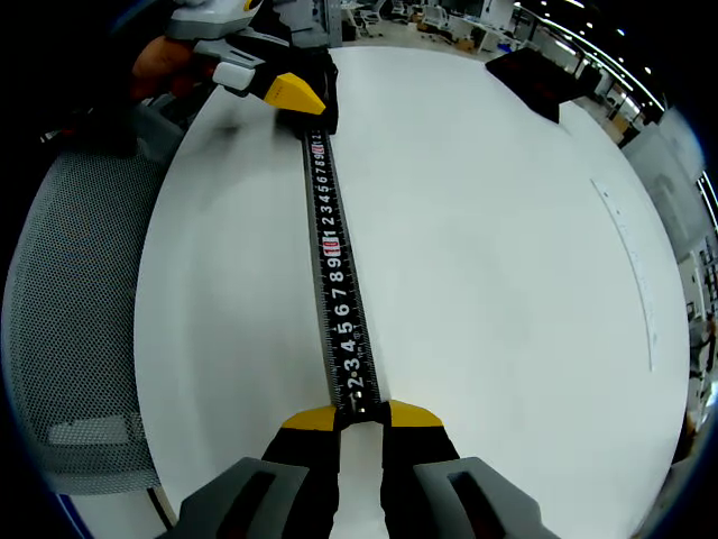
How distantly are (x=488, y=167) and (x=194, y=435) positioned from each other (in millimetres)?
334

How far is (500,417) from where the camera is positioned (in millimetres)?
123

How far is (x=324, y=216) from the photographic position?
0.457 ft

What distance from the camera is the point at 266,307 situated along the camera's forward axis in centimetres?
14.3

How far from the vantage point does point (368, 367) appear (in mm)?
112

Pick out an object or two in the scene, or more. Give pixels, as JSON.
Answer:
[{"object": "mesh chair", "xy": [72, 326]}]

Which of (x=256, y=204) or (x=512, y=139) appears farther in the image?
(x=512, y=139)

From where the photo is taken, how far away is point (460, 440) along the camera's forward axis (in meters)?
0.12

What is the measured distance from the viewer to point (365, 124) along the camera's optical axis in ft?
0.65

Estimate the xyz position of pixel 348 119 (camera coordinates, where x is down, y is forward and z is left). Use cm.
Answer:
(-17.0, 19.9, 1.4)

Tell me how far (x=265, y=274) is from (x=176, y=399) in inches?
4.67

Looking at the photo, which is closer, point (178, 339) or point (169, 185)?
point (178, 339)

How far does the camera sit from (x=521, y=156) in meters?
0.20

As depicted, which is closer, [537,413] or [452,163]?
[537,413]

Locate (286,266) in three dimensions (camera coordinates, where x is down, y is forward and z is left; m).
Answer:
(-0.013, 0.151, 0.050)

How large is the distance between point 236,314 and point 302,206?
0.298 feet

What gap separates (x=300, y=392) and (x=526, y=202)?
24.3 cm

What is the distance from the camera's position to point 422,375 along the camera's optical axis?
132 mm
